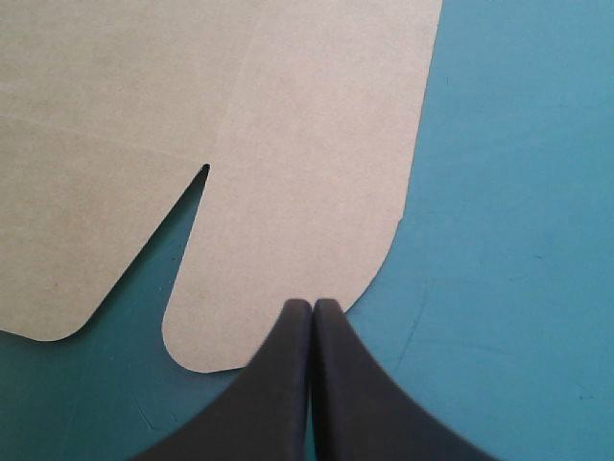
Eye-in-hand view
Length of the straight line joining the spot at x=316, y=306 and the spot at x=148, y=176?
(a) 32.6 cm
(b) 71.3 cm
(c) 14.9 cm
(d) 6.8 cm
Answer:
(c) 14.9 cm
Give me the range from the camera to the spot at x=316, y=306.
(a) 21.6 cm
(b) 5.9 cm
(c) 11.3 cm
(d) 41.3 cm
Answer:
(c) 11.3 cm
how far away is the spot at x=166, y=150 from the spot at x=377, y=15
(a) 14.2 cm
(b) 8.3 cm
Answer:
(a) 14.2 cm
